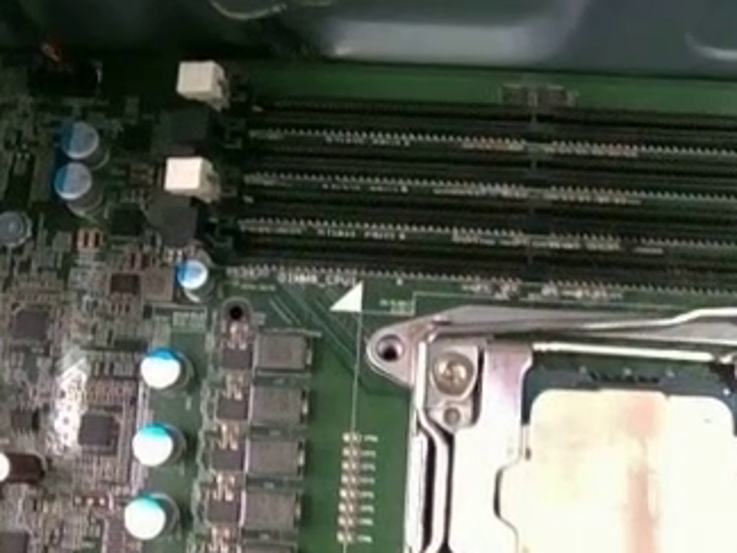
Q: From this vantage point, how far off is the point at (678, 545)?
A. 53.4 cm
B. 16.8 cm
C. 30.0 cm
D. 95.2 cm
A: B. 16.8 cm
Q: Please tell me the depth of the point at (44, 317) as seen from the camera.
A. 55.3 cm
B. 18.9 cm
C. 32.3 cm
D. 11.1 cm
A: B. 18.9 cm
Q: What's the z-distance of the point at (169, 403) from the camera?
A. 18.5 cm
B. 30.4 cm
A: A. 18.5 cm
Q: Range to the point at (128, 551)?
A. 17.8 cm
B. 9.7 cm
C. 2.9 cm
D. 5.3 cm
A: A. 17.8 cm
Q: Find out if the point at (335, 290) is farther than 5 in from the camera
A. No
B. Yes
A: B. Yes
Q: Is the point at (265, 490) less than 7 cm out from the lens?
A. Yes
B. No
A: B. No
